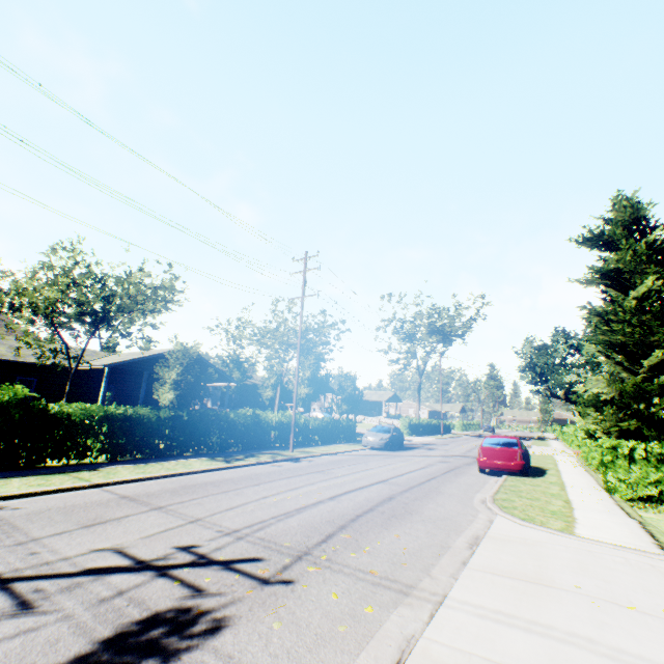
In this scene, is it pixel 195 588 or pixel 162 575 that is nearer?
pixel 195 588

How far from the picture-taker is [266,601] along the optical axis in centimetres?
396

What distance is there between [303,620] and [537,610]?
2787mm

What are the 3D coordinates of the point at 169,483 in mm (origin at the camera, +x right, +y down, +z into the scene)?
(-4772, 4467, 9758)

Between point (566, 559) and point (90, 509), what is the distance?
913 cm

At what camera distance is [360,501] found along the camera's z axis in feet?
28.6

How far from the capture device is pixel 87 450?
498 inches

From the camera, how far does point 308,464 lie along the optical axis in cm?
1484

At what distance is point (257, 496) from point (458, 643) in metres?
6.47

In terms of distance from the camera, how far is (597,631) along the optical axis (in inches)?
142

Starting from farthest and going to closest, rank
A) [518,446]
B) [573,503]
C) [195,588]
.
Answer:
[518,446], [573,503], [195,588]

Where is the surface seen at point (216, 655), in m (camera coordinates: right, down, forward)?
(-1.06, 2.96, 3.04)

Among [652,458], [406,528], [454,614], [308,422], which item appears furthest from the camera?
[308,422]

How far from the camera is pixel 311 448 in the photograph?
2030cm

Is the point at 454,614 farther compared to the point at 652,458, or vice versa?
the point at 652,458

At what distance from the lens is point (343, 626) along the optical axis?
355cm

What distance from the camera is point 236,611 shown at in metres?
3.72

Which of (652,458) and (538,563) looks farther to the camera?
(652,458)

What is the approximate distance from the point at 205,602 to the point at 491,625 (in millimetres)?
3225

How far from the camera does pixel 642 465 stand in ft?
33.8

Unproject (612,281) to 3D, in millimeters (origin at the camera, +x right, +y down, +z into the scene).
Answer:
(11999, -2151, 14195)

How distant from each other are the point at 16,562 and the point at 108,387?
35869 millimetres

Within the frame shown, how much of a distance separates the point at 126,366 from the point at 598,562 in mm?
24843
